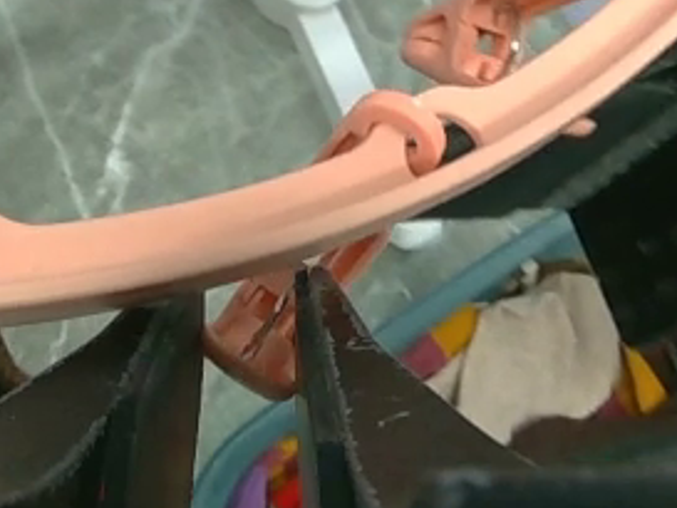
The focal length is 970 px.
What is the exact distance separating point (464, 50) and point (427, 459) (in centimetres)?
11.5

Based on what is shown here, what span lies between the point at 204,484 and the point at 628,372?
0.28 meters

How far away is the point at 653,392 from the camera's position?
583 mm

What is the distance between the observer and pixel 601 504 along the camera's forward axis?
1.38 inches

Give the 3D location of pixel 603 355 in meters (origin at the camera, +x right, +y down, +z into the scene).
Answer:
(0.154, 0.058, 0.581)

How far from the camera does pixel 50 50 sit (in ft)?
1.74

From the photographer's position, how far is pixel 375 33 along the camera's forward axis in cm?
63.9

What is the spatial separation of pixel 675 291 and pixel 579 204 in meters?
0.03

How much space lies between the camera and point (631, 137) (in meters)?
0.21

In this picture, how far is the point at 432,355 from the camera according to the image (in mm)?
529

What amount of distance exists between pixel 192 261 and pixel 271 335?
48mm

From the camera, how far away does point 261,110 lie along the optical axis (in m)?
0.58

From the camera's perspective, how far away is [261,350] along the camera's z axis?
0.16 meters

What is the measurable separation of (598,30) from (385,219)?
46 millimetres

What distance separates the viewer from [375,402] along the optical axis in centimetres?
9.3

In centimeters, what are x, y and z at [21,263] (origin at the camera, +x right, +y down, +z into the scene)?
(-3.5, 0.1, 10.7)

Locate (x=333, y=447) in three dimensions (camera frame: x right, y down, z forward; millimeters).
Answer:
(-1, 16, 82)

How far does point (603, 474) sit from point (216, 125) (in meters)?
0.54
